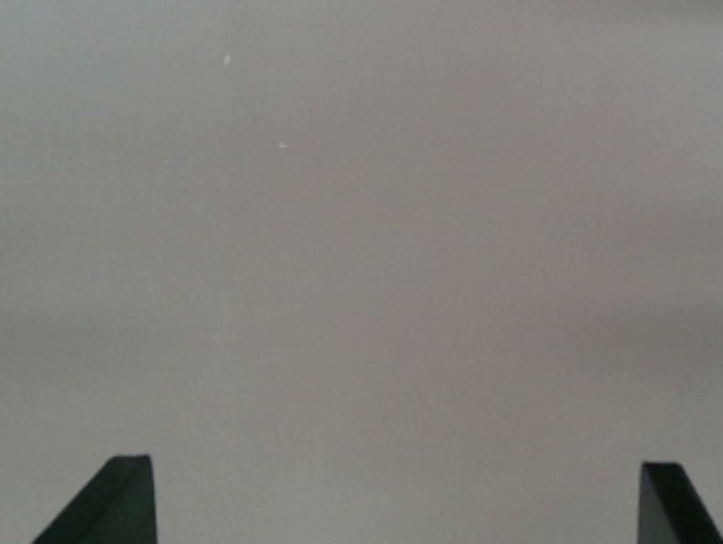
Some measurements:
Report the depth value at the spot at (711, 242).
56 cm
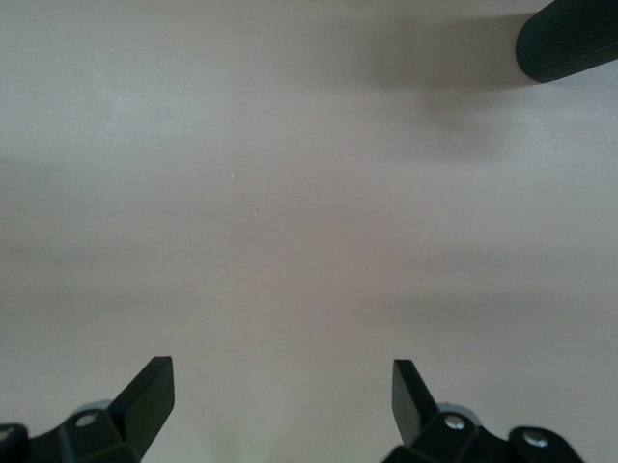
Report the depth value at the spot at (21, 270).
59 cm
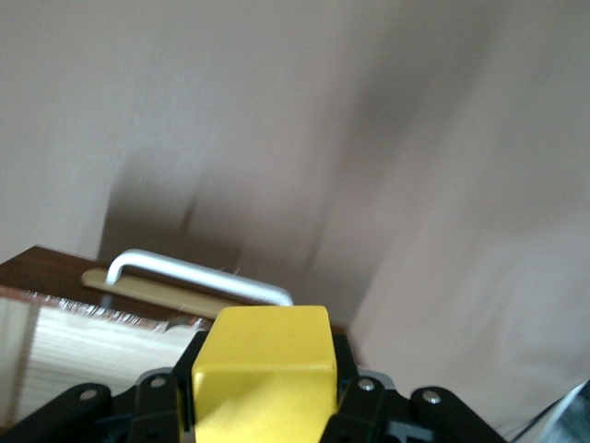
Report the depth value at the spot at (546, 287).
54 cm
